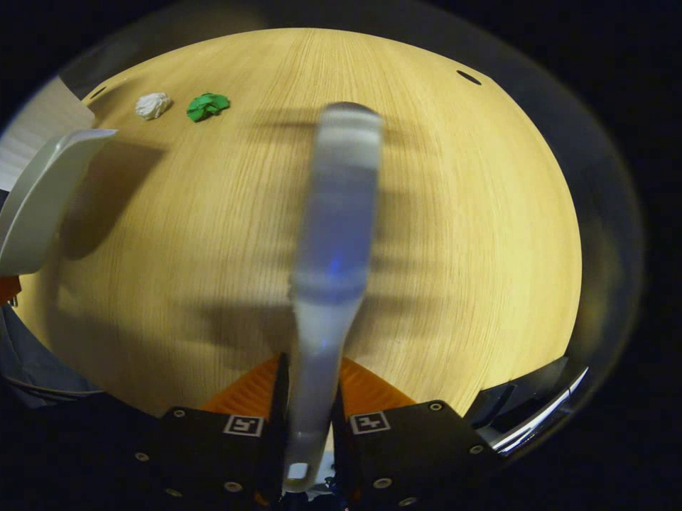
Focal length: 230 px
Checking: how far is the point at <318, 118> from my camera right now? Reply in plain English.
Looks like 151 mm.
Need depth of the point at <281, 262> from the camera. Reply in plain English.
The point at <281, 262> sits about 136 mm away.
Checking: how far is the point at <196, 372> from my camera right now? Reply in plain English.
The depth is 118 mm.
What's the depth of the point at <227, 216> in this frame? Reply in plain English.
Around 132 mm.
